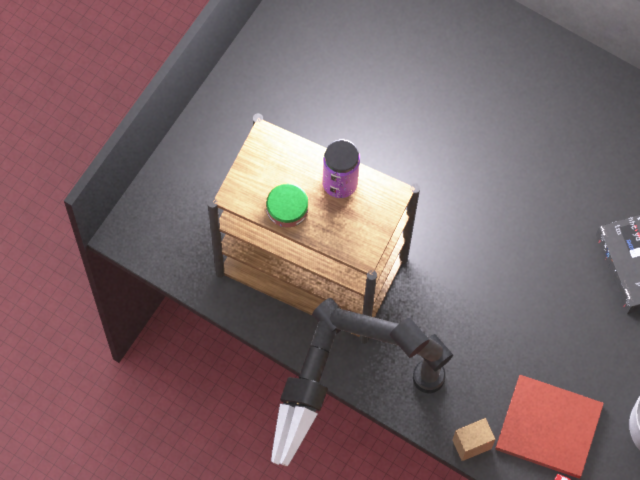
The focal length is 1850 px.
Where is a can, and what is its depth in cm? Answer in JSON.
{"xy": [287, 205], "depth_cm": 367.8}
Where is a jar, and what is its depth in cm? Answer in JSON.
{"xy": [341, 168], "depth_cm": 359.2}
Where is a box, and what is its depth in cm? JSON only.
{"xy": [473, 439], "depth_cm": 390.0}
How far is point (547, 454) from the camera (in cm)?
395.6
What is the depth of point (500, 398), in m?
4.020
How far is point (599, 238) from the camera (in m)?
4.135
